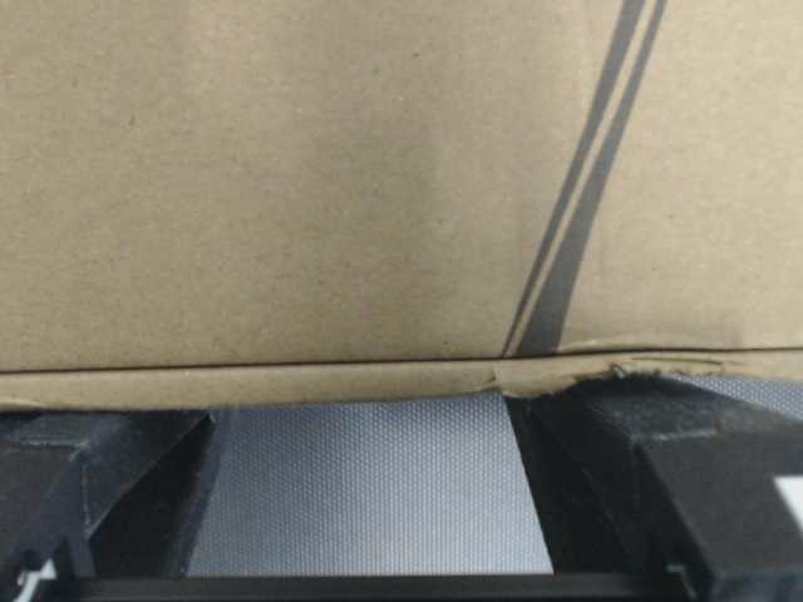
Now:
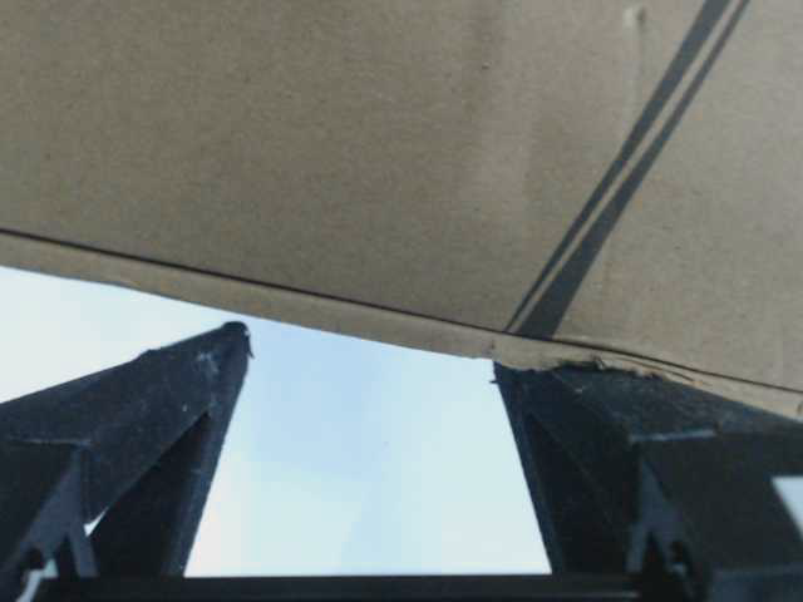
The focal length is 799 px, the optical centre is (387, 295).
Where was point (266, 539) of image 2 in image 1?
out of view
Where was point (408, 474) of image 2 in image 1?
out of view
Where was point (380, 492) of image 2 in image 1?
out of view
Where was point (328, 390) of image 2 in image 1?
out of view
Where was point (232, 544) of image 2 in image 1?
out of view
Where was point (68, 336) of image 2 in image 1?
out of view
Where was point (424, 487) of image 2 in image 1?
out of view
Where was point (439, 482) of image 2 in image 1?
out of view
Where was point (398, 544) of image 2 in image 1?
out of view
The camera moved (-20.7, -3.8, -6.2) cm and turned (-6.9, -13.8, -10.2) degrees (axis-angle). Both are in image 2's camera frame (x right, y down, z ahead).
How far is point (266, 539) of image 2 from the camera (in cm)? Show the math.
In image 1: out of view, so can't triangulate
Depth by eye: about 28.0 cm
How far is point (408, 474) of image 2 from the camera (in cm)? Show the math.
In image 1: out of view, so can't triangulate
Depth by eye: about 26.7 cm
